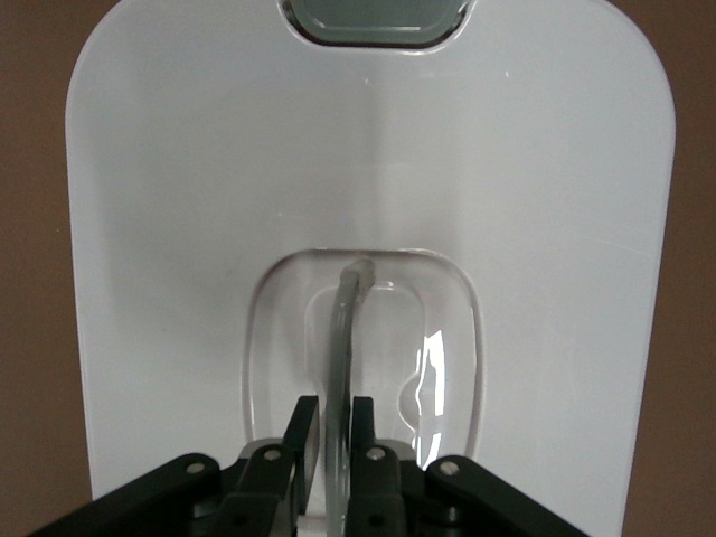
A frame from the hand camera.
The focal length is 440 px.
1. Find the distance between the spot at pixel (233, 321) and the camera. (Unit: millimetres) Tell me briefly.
It's about 175 millimetres away.
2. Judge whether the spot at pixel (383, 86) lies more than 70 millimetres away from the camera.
yes
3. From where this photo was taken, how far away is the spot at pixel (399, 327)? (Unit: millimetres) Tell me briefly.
176 millimetres or so.
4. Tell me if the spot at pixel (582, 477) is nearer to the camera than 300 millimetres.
yes
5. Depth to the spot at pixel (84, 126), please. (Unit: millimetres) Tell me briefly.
It's 161 millimetres away.
